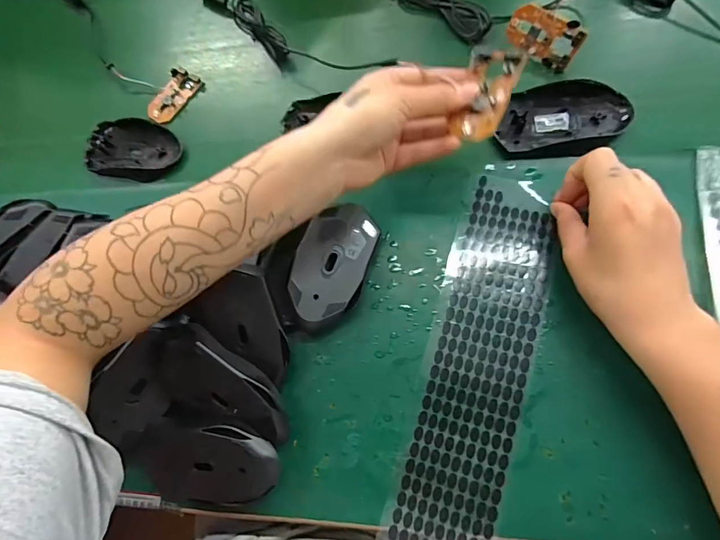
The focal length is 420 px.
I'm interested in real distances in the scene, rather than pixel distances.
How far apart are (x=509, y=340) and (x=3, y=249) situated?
453 mm

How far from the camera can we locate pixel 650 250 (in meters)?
0.281

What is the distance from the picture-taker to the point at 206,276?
277 millimetres

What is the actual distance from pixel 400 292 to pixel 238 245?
6.02 inches

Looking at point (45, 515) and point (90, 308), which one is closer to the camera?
point (45, 515)

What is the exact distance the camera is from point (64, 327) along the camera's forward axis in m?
0.236

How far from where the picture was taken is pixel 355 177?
290mm

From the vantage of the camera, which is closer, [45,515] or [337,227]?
[45,515]

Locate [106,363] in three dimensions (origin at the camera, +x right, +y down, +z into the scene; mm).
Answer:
(-209, 77, 333)

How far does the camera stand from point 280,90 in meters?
0.459

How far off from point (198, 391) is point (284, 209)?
0.160 m

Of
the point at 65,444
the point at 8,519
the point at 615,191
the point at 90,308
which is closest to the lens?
the point at 8,519

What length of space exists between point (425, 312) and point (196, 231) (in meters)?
0.197

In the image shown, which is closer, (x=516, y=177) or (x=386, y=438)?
(x=386, y=438)

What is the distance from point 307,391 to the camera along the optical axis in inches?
13.95

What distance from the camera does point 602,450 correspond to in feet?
1.070

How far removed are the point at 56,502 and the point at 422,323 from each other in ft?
0.875

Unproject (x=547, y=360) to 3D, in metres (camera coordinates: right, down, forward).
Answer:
(0.146, 0.070, 0.339)

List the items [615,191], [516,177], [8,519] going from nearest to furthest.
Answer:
[8,519], [615,191], [516,177]

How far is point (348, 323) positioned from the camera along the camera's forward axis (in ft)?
1.202

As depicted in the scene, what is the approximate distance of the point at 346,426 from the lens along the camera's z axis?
344mm

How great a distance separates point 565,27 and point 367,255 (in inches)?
10.96

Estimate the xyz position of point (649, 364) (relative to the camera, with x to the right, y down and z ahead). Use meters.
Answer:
(0.189, 0.062, 0.290)
